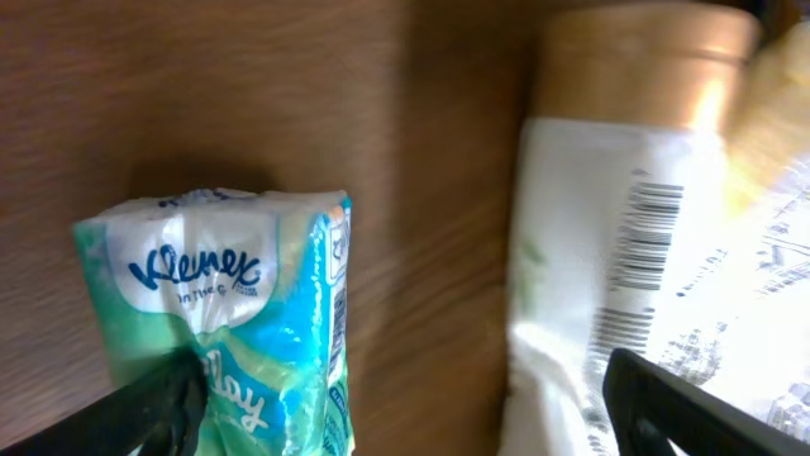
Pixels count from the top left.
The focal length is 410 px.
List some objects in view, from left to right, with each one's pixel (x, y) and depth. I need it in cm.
- teal Kleenex tissue pack: [255, 285], 7.9 cm
- white spice bottle: [622, 164], 10.8 cm

